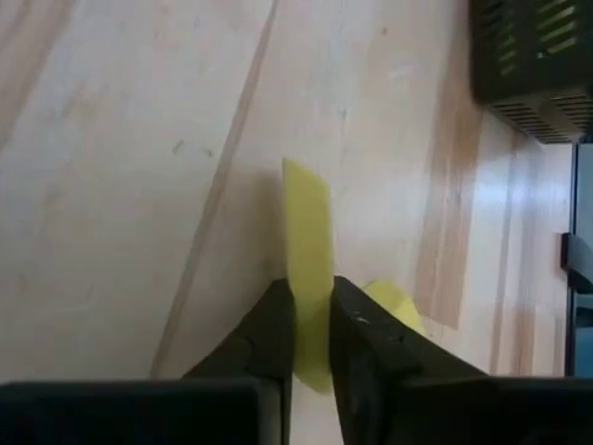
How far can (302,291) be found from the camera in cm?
9.1

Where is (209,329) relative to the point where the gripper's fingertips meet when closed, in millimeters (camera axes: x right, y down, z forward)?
(-26, 7, -11)

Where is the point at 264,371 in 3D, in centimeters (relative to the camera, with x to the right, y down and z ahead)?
(-0.5, 2.2, 6.0)

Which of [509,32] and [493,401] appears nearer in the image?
[493,401]

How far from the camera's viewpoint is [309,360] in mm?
89

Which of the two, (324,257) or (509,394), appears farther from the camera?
(324,257)

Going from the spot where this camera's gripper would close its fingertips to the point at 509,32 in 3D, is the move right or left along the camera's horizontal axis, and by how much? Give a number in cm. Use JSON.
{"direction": "right", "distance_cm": 8.7}

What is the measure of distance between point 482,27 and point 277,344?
18.4cm

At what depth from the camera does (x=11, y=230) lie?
0.238 ft

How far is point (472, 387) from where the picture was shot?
42 mm

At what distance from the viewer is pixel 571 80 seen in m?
0.154

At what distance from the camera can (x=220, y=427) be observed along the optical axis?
35mm

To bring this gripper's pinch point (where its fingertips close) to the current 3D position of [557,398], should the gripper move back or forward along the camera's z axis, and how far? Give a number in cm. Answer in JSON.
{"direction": "back", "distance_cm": 7.4}

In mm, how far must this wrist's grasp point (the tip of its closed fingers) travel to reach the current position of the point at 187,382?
77

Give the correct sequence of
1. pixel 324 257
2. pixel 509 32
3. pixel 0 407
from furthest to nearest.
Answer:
pixel 509 32 > pixel 324 257 > pixel 0 407

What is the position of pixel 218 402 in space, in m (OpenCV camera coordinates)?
(-0.007, 0.015, 0.034)

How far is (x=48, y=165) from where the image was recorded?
0.251ft

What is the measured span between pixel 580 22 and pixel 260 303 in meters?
0.157

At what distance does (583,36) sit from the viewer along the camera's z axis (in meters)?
0.151

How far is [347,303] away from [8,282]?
6.8 cm

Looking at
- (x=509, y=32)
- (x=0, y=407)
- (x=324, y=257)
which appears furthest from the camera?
(x=509, y=32)

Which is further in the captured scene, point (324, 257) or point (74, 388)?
point (324, 257)

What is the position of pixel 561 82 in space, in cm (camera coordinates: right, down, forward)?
(10.0, -5.3, 15.6)

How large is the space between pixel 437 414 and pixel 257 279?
66 mm

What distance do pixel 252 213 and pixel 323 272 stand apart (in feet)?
0.091

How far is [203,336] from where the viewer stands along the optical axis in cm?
9.8
